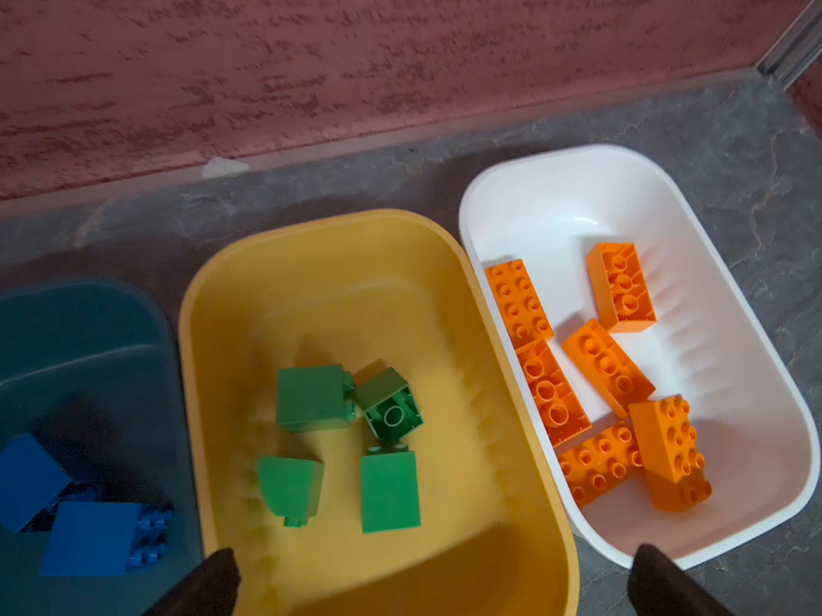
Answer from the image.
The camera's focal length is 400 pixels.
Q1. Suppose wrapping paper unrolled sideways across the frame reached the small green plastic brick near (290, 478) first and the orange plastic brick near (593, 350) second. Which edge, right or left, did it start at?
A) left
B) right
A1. A

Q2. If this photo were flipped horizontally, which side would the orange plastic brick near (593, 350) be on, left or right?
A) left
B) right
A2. A

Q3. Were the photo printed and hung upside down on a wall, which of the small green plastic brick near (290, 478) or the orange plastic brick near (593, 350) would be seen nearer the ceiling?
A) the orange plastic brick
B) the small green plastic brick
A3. B

